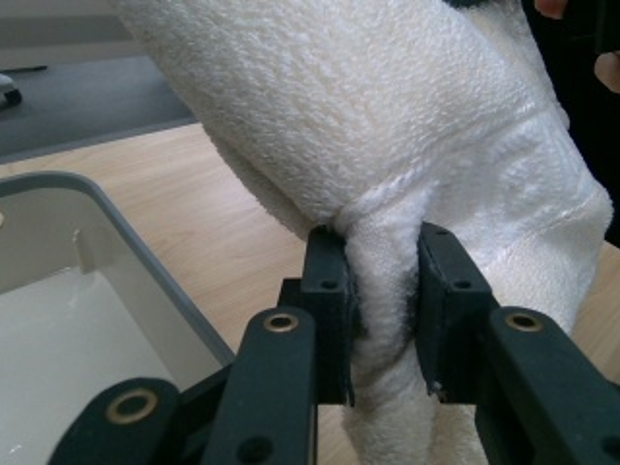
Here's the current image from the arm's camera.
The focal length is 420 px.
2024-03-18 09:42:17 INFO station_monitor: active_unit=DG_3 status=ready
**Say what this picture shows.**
A black gripper is holding a white towel above a light wooden table, beside a pale bin with a grey rim.

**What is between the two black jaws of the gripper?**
A white towel is pinched between the gripper's jaws.

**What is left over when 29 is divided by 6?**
The remainder is 5.

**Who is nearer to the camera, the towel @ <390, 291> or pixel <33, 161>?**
The towel @ <390, 291>

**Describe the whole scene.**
A white, fluffy cloth is held in a black gripper over a light wood surface. A pale container with a grey rim sits on the left, and a dark floor can be seen behind the table. At the top right, part of a person's fingers and something dark are visible.

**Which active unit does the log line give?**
The active unit is DG_3.

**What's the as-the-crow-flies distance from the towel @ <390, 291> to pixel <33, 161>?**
19 inches

